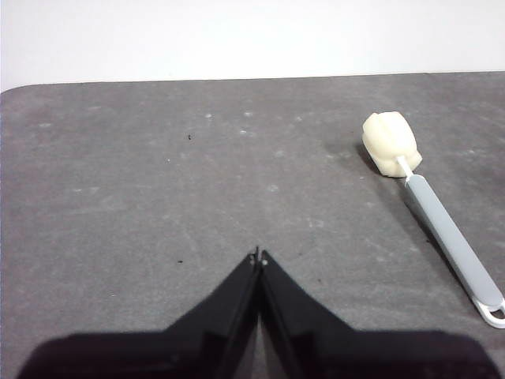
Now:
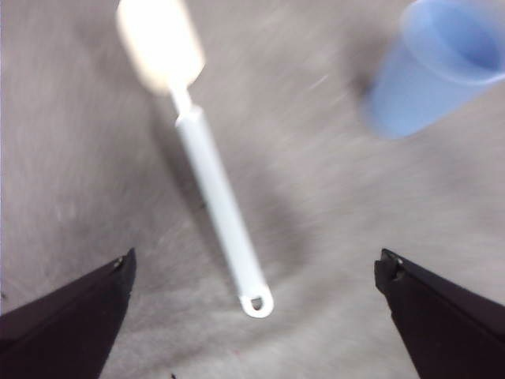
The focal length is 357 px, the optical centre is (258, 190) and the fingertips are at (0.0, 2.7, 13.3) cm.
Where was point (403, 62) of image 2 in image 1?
out of view
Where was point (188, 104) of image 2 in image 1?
[411, 173]
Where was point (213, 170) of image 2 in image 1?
[438, 207]
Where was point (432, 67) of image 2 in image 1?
out of view
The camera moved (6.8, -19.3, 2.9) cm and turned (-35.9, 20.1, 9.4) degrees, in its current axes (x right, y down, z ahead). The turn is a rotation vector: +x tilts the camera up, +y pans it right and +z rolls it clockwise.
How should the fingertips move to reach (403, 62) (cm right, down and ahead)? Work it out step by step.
Match in image 1: out of view, so can't triangulate
Estimated depth ≈ 26.9 cm
Right of the camera ≈ 10.8 cm
Down from the camera ≈ -9.5 cm
Offset = (right, down, depth) - fingertips = (10.8, -9.5, 26.9) - (0.0, 2.7, 13.3) = (10.8, -12.2, 13.6) cm
Would closing now pinch that exact spot? no
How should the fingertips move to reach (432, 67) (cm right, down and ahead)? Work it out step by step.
Match in image 1: out of view, so can't triangulate
Estimated depth ≈ 25.1 cm
Right of the camera ≈ 12.1 cm
Down from the camera ≈ -8.5 cm
Offset = (right, down, depth) - fingertips = (12.1, -8.5, 25.1) - (0.0, 2.7, 13.3) = (12.1, -11.2, 11.8) cm
Would closing now pinch that exact spot? no
